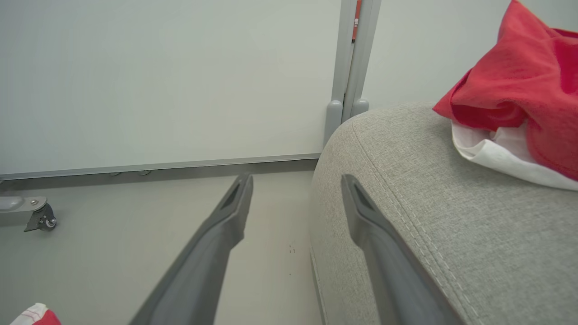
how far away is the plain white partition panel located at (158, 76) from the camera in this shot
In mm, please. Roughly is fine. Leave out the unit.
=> 470
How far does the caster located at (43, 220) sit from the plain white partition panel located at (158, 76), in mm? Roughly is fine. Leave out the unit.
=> 449
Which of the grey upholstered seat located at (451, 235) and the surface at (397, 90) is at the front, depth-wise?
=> grey upholstered seat located at (451, 235)
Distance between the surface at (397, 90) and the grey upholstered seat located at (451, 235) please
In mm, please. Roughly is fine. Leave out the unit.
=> 494
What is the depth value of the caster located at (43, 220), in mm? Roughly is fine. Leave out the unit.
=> 500
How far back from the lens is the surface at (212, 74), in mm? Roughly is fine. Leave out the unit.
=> 480
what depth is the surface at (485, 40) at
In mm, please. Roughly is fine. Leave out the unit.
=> 487
